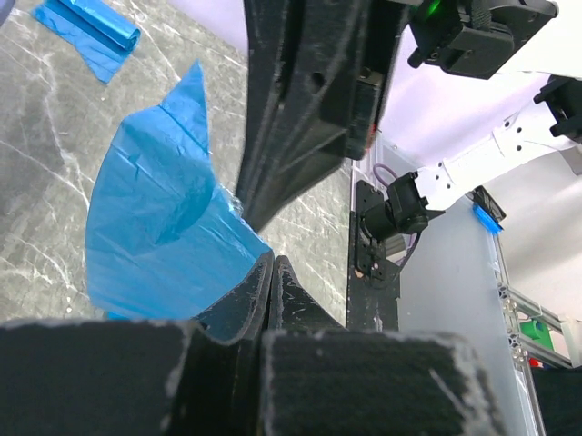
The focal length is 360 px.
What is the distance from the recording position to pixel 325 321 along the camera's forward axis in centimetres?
8.1

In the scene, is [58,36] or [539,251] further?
[539,251]

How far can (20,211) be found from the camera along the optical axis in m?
0.357

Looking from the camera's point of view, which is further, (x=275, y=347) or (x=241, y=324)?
(x=241, y=324)

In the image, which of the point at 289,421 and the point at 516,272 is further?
the point at 516,272

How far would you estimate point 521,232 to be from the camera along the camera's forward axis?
121.5 centimetres

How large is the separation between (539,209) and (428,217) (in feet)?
2.642

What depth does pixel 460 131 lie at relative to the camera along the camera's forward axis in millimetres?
832

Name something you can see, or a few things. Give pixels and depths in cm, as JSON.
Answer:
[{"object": "folded blue packet", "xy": [91, 28], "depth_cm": 49.1}]

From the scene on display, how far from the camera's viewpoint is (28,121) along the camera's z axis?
39.6 centimetres

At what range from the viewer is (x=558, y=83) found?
1.305 ft

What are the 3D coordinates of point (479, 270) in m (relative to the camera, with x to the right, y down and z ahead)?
(0.471, 0.124, 0.877)

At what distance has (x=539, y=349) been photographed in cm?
85.5

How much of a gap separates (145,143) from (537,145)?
1.498ft

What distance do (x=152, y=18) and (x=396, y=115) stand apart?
0.534 m

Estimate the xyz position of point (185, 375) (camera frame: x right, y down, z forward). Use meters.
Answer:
(-0.010, 0.015, 0.035)

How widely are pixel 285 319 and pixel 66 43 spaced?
546 millimetres

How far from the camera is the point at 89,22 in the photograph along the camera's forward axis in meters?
0.485
